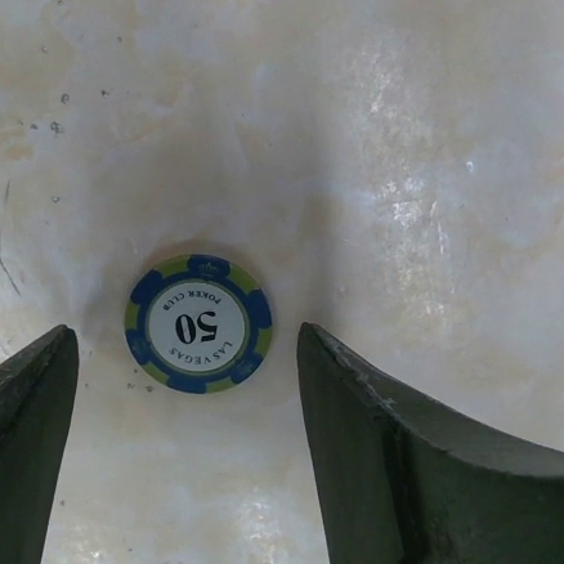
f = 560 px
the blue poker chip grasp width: 4.0 centimetres.
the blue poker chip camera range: 15.2 centimetres.
